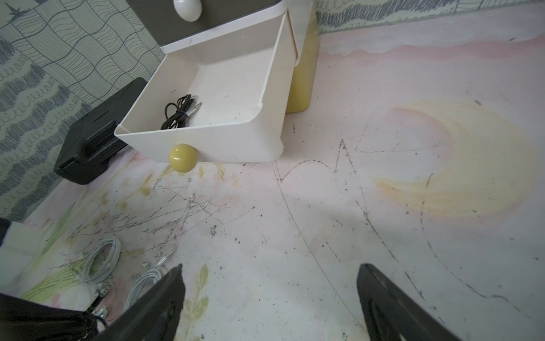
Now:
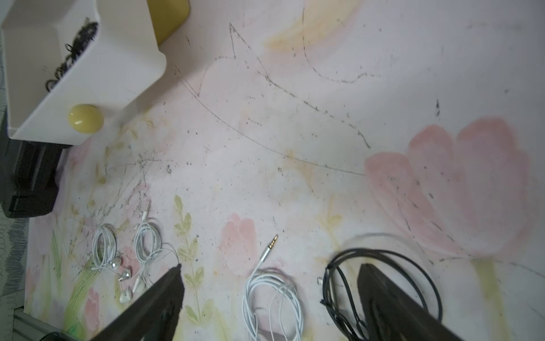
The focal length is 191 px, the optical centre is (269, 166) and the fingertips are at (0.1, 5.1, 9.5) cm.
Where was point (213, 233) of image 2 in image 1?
out of view
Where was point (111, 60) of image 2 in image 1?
[244, 136]
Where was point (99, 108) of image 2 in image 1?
[198, 153]
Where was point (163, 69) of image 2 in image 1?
[276, 156]
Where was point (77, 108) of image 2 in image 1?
[183, 147]
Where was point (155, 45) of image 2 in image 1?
[279, 132]
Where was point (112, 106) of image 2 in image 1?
[209, 157]
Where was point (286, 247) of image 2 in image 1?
out of view
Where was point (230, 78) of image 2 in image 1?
[321, 187]
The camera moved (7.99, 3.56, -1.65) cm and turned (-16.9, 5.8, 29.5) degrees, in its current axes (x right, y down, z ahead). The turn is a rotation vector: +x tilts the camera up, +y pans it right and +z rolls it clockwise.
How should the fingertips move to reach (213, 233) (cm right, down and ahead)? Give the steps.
Same point in image 1: out of view, so can't triangulate
Estimated depth: about 24.6 cm
Right of the camera: about -7.2 cm
Down from the camera: about 8.0 cm
Offset = (right, down, depth) - fingertips = (-7.2, 8.0, 24.6) - (0.1, 5.1, 9.5) = (-7.3, 2.9, 15.1) cm
Between the fingers? no
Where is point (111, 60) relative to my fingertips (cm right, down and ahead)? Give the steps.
Same point in image 1: (244, 136)
Lens distortion: small
With the camera's turn undone = (244, 136) rotated by (16.9, -5.8, -29.5) degrees = (194, 99)
Parallax in x = 194 - 111 = 83 px
Pixels from centre = 194 - 269 = -75 px
Depth = (focal length * move right - pixels from centre * move ahead) / parallax = (191 * 7.99 - (-75) * (-1.65)) / 83 = (1526.09 - 123.75) / 83 = 1402.34 / 83 = 16.9 cm
Right of the camera: about -14.0 cm
Down from the camera: about -8.7 cm
Offset = (right, down, depth) - fingertips = (-14.0, -8.7, 16.9) - (0.1, 5.1, 9.5) = (-14.1, -13.8, 7.4) cm
Between the fingers? no
